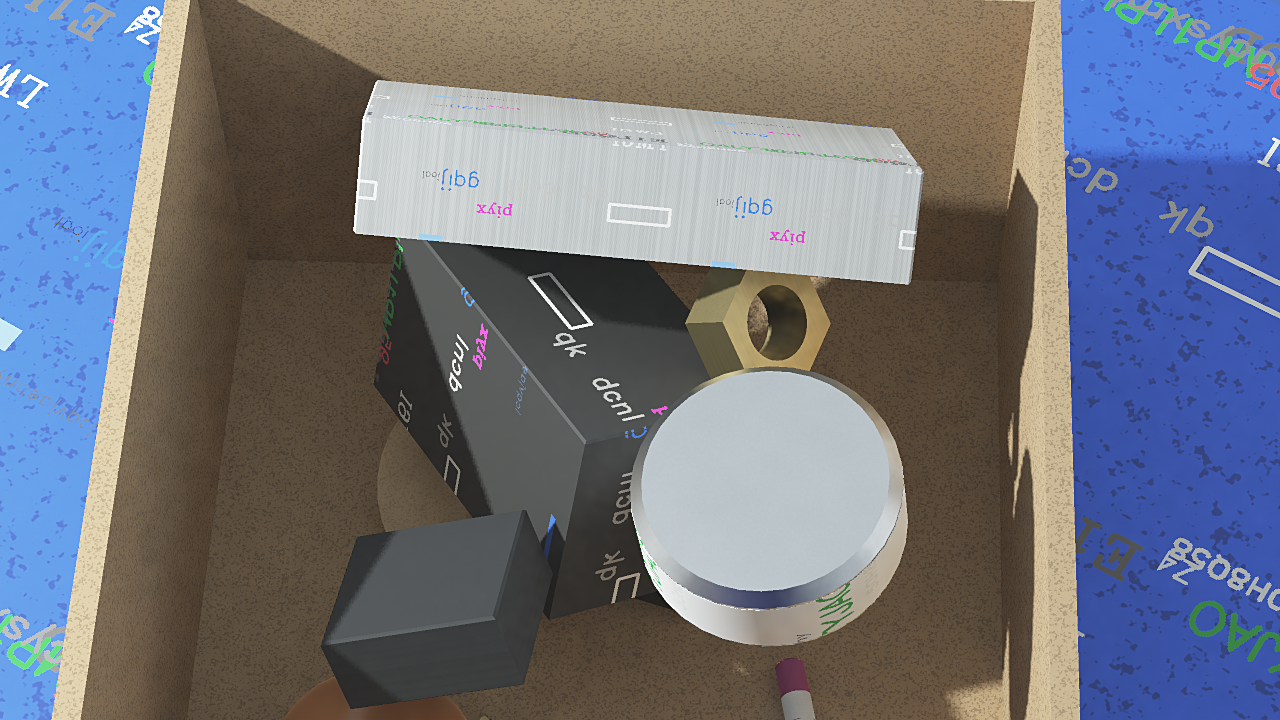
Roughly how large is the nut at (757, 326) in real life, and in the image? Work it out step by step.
Actual size: about 4.7 cm
Edges: (686, 320), (826, 332)
Size in the image = sqrt((826 - 686)^2 + (332 - 320)^2) = 141 px
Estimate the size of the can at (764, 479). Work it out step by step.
Actual size: about 8.8 cm
Edges: (737, 371), (805, 641)
Size in the image = sqrt((805 - 737)^2 + (641 - 371)^2) = 278 px
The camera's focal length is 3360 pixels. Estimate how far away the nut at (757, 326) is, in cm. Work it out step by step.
Depth = focal length * actual size / size in the image = 3360 * 4.7 / 141 = 112.0 cm
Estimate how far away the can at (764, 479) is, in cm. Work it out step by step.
Depth = focal length * actual size / size in the image = 3360 * 8.8 / 278 = 106.4 cm
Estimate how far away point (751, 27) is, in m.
1.143
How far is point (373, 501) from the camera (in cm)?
121.6
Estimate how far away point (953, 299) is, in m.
1.260
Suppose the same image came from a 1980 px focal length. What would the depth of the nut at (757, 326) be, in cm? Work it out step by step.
Depth = focal length * actual size / size in the image = 1980 * 4.7 / 141 = 66.0 cm
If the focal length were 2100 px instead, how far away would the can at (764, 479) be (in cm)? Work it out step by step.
Depth = focal length * actual size / size in the image = 2100 * 8.8 / 278 = 66.5 cm
